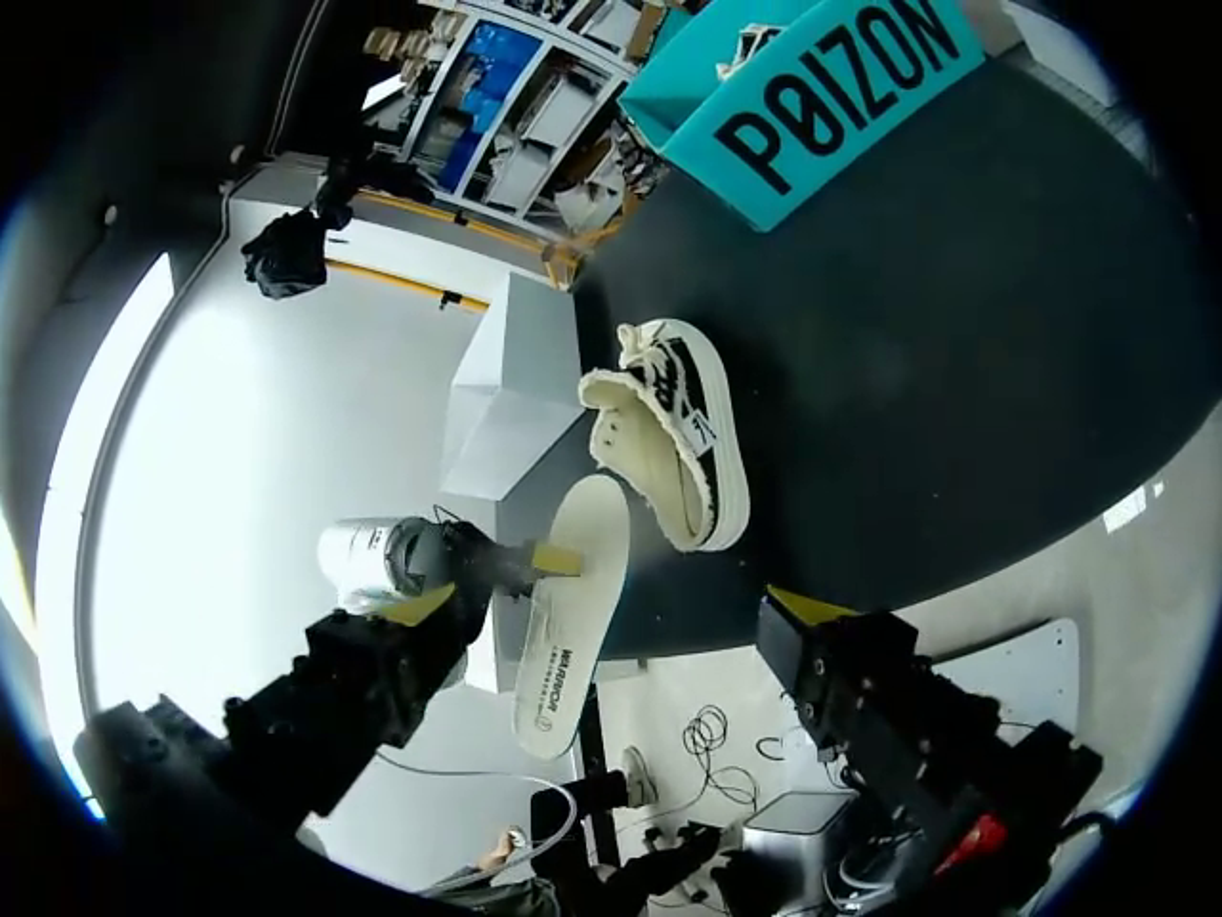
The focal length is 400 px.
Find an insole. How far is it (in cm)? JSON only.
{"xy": [569, 606], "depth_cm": 29.8}
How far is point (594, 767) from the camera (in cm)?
145.8
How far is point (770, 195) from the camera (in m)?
0.319
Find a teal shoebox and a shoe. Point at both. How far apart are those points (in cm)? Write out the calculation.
Teal shoebox: at (766, 134), depth: about 25.6 cm
Shoe: at (663, 405), depth: about 32.1 cm
Gap in the image plane: about 26.6 cm
Depth gap = 32.1 - 25.6 = 6.5 cm
Total distance = sqrt(gap in the image plane^2 + depth gap^2) = sqrt(26.6^2 + 6.5^2) = 27.4 cm
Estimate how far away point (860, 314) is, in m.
0.271
